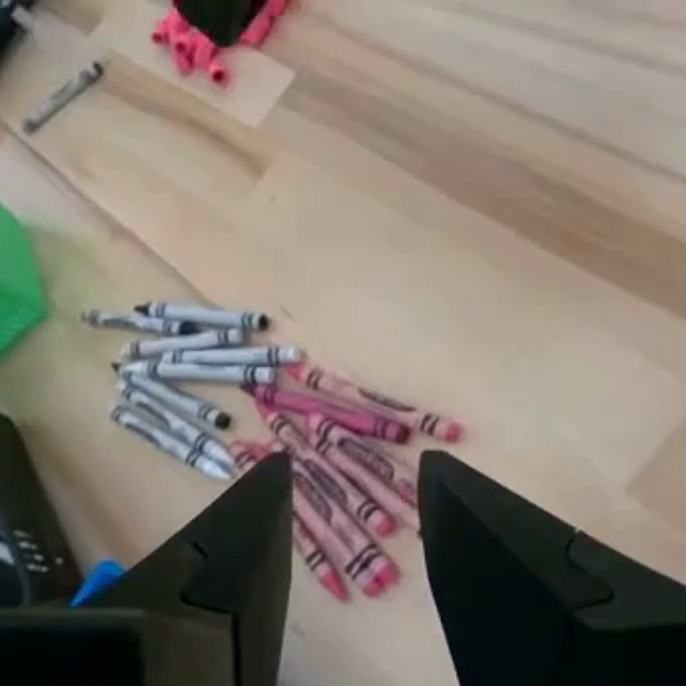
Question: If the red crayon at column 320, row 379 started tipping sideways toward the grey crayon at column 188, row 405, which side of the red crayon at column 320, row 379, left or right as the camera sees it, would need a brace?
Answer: Left.

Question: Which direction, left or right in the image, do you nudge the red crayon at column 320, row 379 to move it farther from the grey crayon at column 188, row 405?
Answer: Right.

